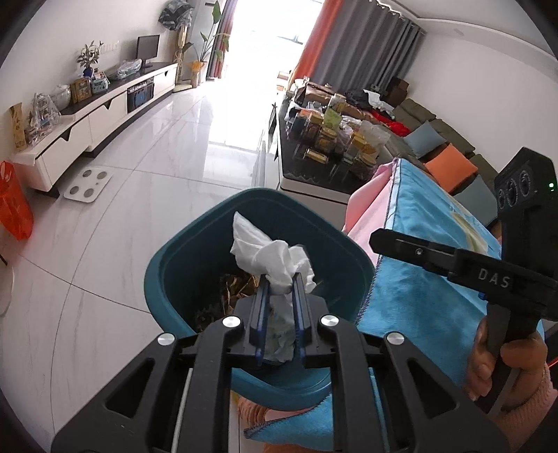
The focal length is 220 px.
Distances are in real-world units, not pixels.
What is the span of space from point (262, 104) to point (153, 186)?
1.853m

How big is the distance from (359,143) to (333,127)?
0.565ft

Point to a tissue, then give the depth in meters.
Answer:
(270,258), 0.118 meters

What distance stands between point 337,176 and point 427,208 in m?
0.628

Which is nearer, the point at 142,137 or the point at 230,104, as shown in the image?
the point at 142,137

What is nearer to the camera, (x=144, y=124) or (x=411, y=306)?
(x=411, y=306)

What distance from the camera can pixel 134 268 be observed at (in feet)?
2.222

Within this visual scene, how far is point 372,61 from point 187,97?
2.595 m

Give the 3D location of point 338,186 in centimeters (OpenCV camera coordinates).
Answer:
(21.7, -14.8, 80.2)

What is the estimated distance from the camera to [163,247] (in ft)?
0.522

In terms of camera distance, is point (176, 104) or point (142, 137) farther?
point (176, 104)

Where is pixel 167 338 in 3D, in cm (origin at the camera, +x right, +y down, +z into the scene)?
(-4.3, 4.2, 6.4)

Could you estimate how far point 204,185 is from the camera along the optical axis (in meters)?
1.110

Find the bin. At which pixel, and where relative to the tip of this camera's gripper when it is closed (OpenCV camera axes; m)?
(181, 307), offset (-0.108, 0.054, 0.073)

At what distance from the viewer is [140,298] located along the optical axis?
61.4 centimetres

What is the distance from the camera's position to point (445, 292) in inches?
5.99

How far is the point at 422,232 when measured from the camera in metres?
0.200

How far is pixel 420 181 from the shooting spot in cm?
31.0

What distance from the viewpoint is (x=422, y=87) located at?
2013 millimetres
